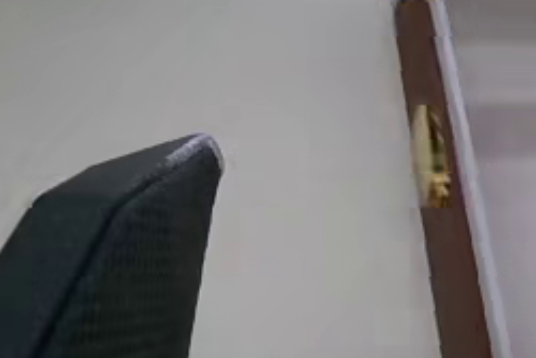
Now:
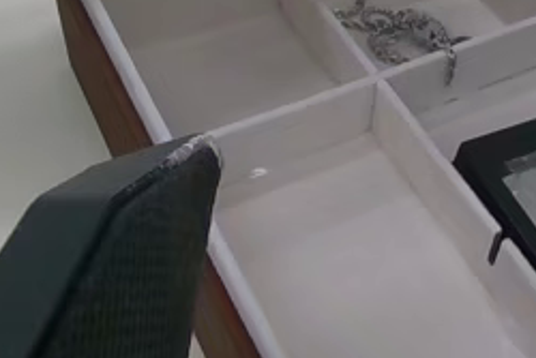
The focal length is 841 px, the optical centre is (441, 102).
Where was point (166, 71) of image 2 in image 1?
[461, 41]
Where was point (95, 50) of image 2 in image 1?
[422, 11]
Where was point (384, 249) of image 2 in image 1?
out of view
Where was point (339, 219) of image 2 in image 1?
out of view
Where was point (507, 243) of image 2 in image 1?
out of view
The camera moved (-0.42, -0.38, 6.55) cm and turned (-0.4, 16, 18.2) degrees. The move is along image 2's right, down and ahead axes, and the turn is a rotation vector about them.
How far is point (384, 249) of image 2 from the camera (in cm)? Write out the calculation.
Match in image 1: out of view, so can't triangulate
Estimated depth ≈ 26.8 cm
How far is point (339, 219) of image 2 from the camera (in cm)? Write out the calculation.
Match in image 1: out of view, so can't triangulate
Estimated depth ≈ 27.3 cm
